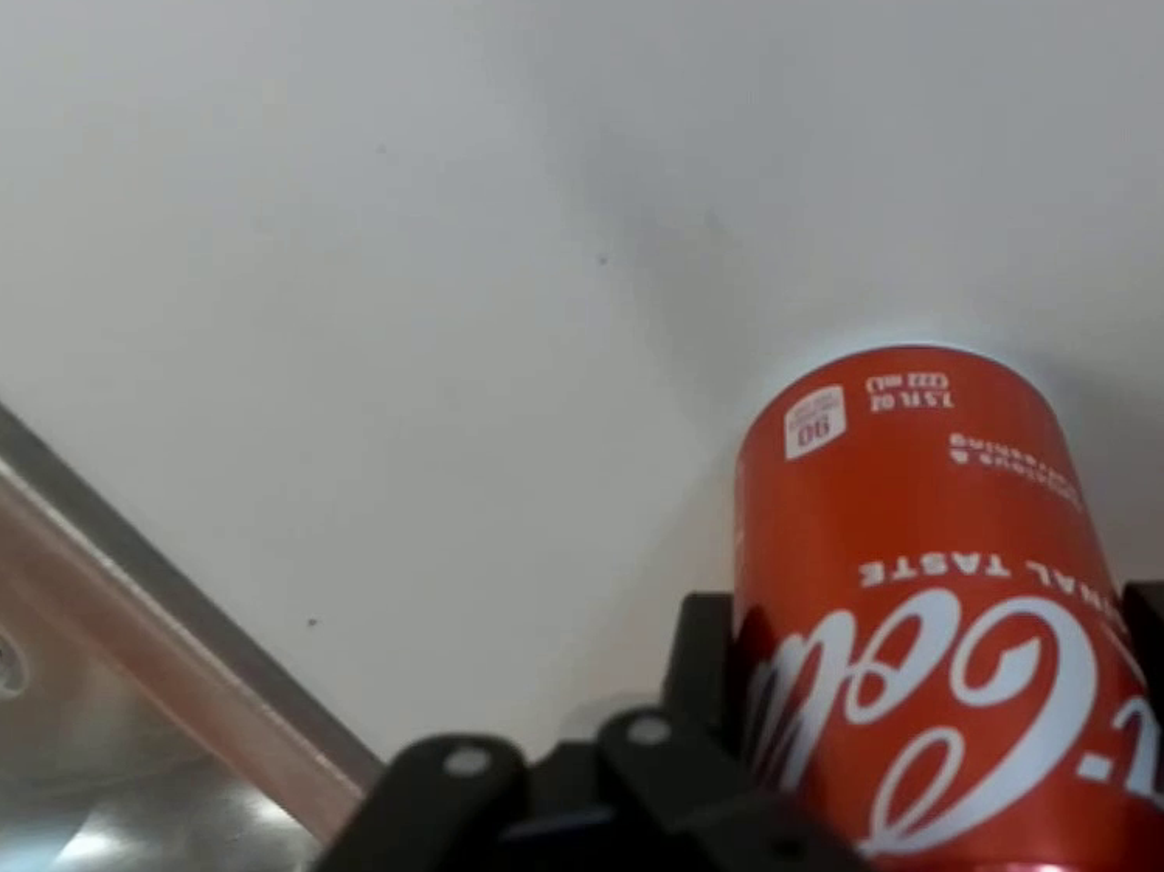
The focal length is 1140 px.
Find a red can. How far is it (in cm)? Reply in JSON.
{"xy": [947, 711], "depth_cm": 12.6}
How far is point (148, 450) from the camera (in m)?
0.204
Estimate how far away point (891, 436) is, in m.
0.161
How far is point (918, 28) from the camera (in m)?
0.149
